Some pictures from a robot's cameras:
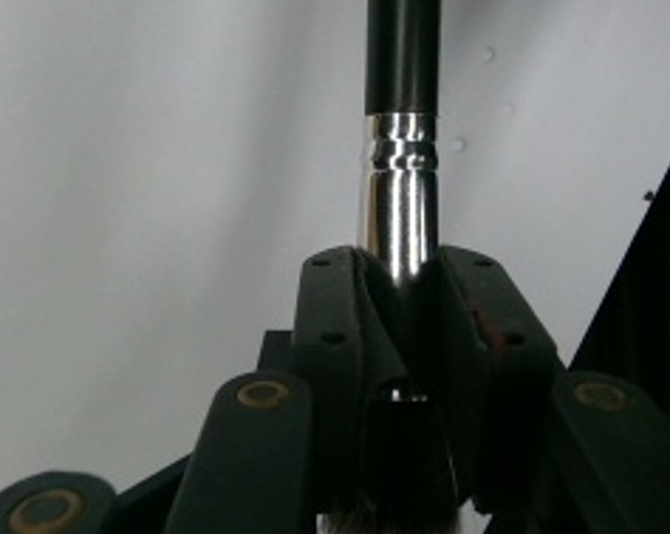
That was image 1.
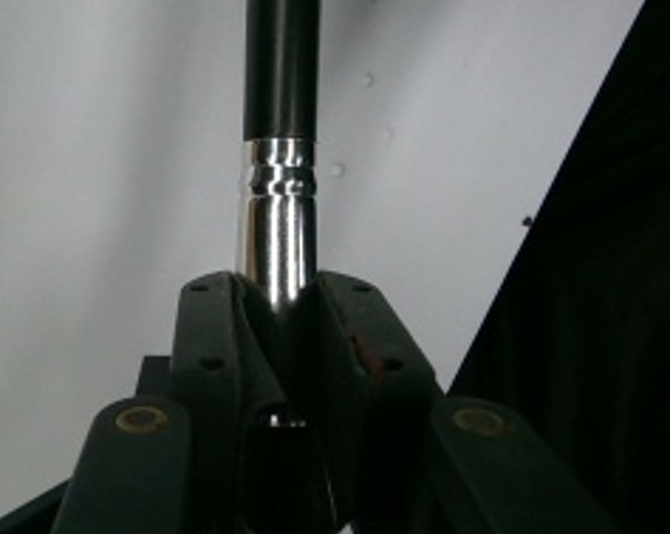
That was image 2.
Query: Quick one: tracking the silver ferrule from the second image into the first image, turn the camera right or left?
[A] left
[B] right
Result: [B]
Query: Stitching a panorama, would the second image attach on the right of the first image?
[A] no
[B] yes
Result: [B]
